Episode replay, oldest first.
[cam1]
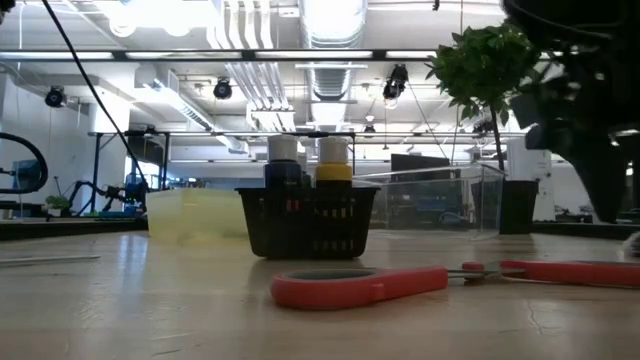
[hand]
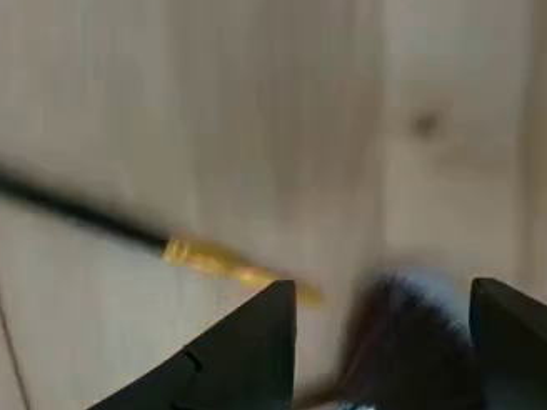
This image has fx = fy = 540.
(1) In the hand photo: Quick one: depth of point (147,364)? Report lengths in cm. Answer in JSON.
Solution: {"result_cm": 14.4}
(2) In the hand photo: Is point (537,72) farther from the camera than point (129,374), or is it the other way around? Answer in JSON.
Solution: {"result": "point (129,374)"}
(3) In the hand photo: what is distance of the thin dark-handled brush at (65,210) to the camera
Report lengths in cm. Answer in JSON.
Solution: {"result_cm": 12.9}
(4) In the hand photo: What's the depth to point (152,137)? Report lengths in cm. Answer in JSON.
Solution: {"result_cm": 12.4}
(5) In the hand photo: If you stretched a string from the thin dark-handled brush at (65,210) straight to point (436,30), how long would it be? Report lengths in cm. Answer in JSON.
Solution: {"result_cm": 9.1}
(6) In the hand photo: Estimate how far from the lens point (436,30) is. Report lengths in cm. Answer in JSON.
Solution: {"result_cm": 11.3}
